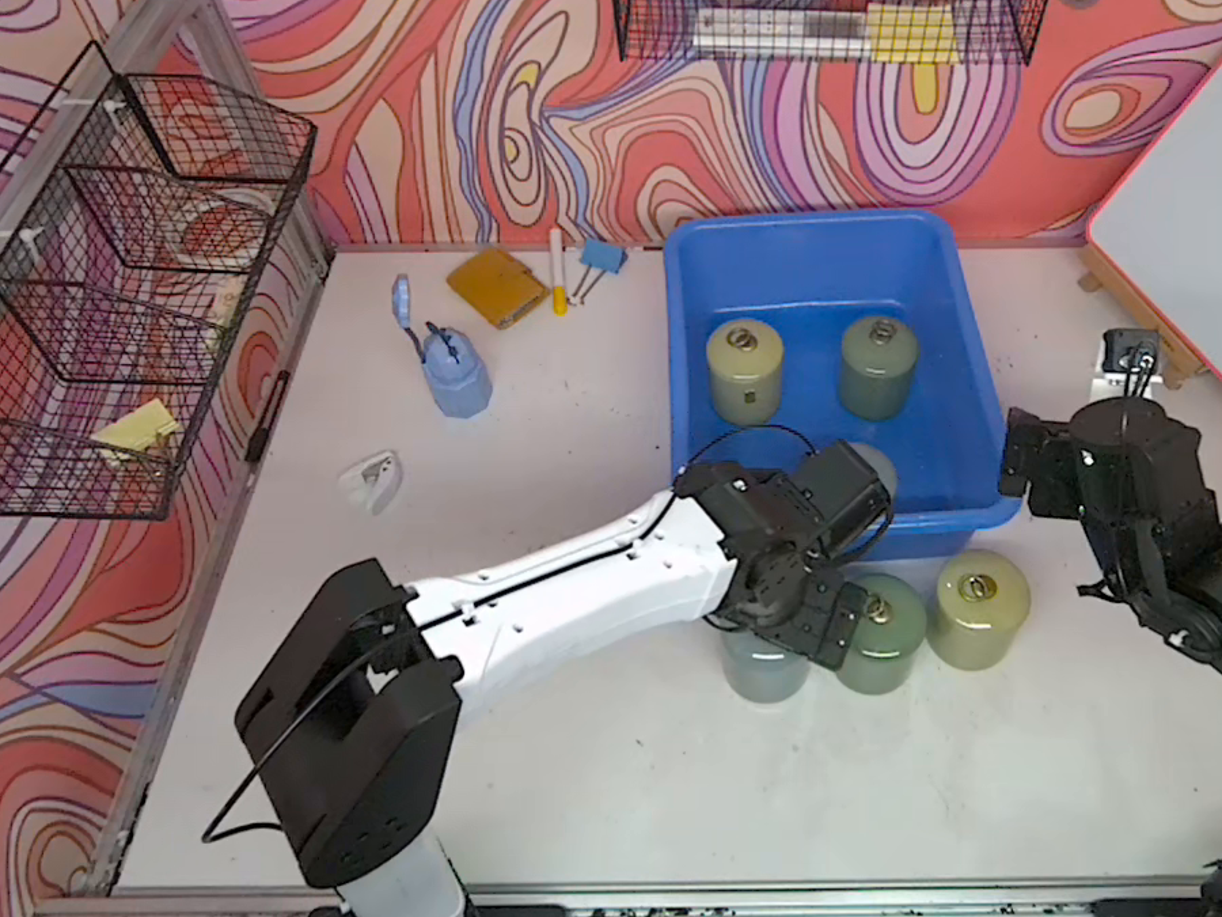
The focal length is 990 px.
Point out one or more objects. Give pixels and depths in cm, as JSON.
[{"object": "yellow-green tea canister", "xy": [982, 595], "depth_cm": 83.6}, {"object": "blue binder clip", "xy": [599, 257], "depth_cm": 120.7}, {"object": "yellow sticky note pad", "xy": [501, 290], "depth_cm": 117.3}]
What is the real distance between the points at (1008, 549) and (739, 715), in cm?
30.4
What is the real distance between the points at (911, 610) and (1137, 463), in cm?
31.3
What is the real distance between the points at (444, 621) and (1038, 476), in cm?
42.9
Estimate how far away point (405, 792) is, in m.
0.44
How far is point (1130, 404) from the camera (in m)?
0.61
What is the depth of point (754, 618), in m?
0.70
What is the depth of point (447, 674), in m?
0.45
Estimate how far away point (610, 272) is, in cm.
120.4
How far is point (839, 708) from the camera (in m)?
0.88
